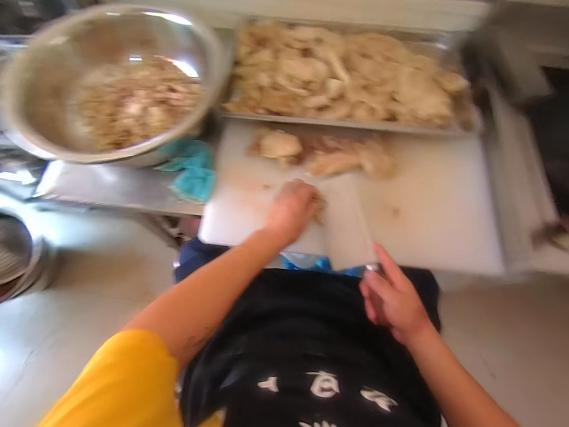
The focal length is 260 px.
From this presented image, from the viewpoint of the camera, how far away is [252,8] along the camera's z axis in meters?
0.777

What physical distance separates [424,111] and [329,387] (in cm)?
61.1

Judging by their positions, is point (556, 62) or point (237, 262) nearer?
point (237, 262)

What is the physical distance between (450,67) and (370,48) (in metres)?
0.229

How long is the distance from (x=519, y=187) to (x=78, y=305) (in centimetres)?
179.3

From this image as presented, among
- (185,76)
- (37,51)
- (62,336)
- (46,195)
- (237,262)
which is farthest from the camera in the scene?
(62,336)

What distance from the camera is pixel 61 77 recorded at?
1.791ft

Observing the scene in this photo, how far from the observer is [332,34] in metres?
0.704

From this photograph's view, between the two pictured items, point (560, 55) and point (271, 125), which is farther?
point (560, 55)

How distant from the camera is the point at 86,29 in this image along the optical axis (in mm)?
567

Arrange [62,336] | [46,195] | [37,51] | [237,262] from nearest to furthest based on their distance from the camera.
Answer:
[237,262] → [37,51] → [46,195] → [62,336]

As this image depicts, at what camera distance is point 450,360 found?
0.367m

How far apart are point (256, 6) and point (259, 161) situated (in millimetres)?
531

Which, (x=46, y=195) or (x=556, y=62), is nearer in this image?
(x=46, y=195)

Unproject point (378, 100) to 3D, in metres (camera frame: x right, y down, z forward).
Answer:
(0.223, -0.268, 0.613)

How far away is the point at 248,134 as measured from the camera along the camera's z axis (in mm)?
598

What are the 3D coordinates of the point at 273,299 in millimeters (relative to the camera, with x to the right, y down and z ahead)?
(-22, 175, 529)

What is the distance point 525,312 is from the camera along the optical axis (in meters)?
1.241

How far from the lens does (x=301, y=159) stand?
582 mm

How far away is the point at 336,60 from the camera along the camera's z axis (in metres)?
0.605

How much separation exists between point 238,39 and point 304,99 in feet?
0.901

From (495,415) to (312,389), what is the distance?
0.253 meters

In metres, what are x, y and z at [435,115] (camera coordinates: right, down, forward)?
(0.351, -0.228, 0.603)
